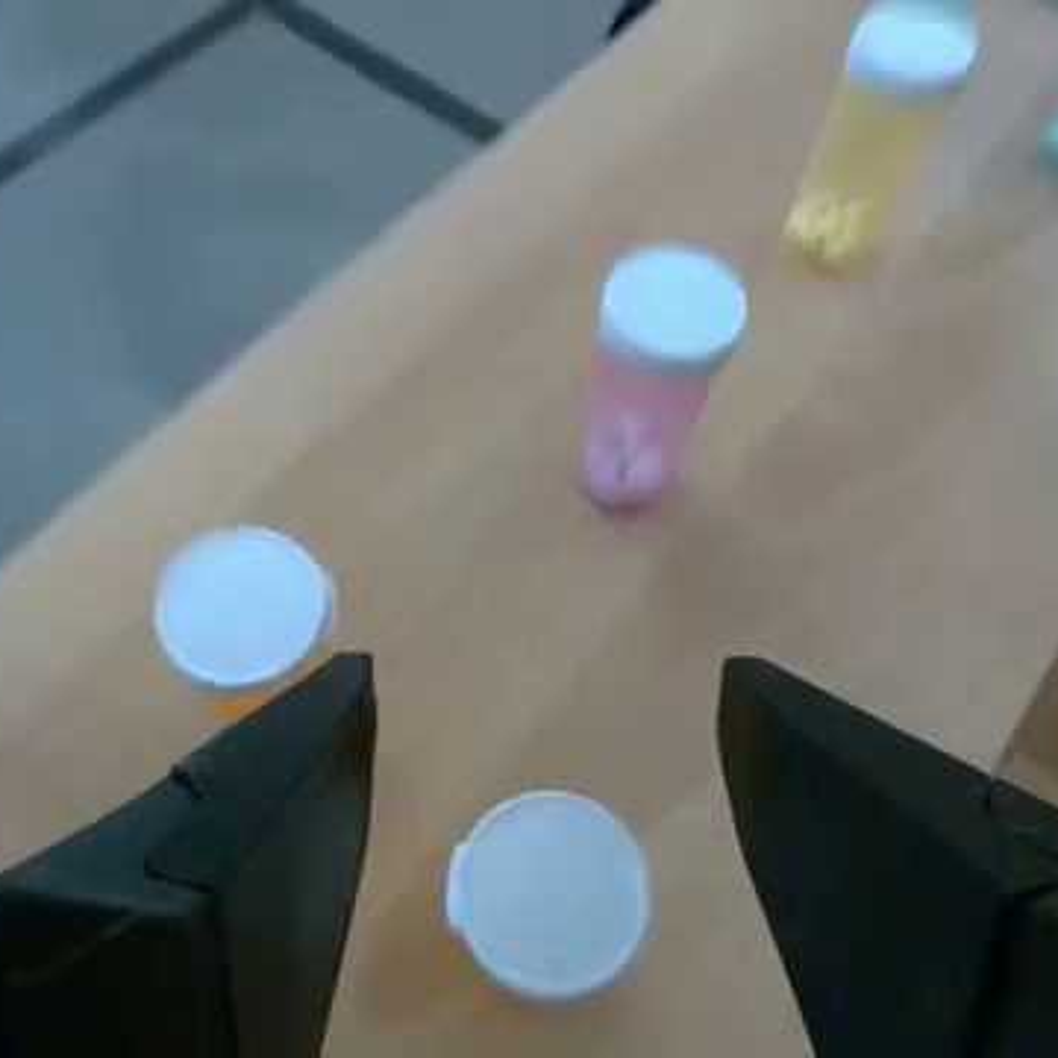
I'd like to know the width of the white cap at pixel (548, 871).
A. 0.050 m
B. 0.094 m
C. 0.027 m
D. 0.176 m
C. 0.027 m
Camera-to-white cap at pixel (548, 871) range?
A. 0.197 m
B. 0.303 m
C. 0.128 m
D. 0.467 m
C. 0.128 m
